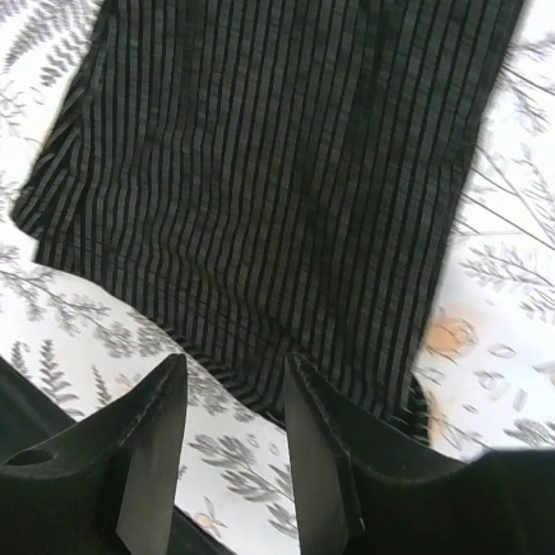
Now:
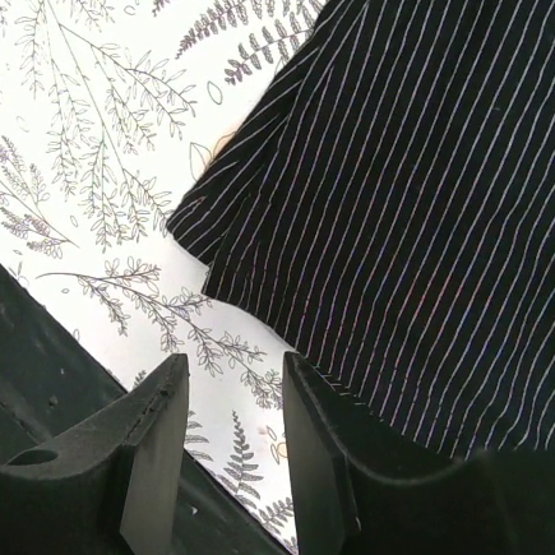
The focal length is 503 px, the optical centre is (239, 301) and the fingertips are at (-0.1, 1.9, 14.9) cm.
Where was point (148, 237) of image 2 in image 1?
[6, 223]
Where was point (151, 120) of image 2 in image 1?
out of view
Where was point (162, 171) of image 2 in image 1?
[8, 165]
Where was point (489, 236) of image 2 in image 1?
[244, 175]
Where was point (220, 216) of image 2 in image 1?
[47, 200]
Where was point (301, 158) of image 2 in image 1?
[98, 142]
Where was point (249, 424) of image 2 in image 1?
[107, 375]
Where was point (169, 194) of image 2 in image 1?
[16, 184]
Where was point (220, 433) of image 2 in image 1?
[85, 387]
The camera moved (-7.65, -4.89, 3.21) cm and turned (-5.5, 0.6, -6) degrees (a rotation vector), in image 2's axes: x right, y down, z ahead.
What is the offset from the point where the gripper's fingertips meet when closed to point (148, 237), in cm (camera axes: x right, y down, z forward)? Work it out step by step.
Same point in image 1: (6, 223)
Lens distortion: small
With the camera's turn undone = (6, 223) rotated by (5.5, -0.6, 6) degrees = (7, 147)
Parallax in x = 7 - 148 = -141 px
Pixels from centre = 7 - 239 = -232 px
Depth = (focal length · move right - pixels from centre · move ahead) / parallax = (503 · (-7.65) - (-232) · 3.21) / (-141) = (-3847.95 - (-744.72)) / (-141) = -3103.23 / (-141) = 22.0 cm
Right of the camera = (x - centre x) · depth / focal length = (148 - 239) · 22.0 / 503 = -4.0 cm
Down from the camera = (y - centre y) · depth / focal length = (237 - 301) · 22.0 / 503 = -2.8 cm
Offset = (right, down, depth) - fingertips = (-4.0, -2.8, 22.0) - (-0.1, 1.9, 14.9) = (-3.9, -4.7, 7.1) cm
Between the fingers? no
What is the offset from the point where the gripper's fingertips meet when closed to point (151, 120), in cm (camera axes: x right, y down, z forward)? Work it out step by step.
Same point in image 1: out of view, so can't triangulate
Estimated depth ≈ 20.1 cm
Right of the camera = (x - centre x) · depth / focal length = (151 - 239) · 20.1 / 503 = -3.5 cm
Down from the camera = (y - centre y) · depth / focal length = (120 - 301) · 20.1 / 503 = -7.2 cm
Offset = (right, down, depth) - fingertips = (-3.5, -7.2, 20.1) - (-0.1, 1.9, 14.9) = (-3.4, -9.1, 5.2) cm
Between the fingers? no
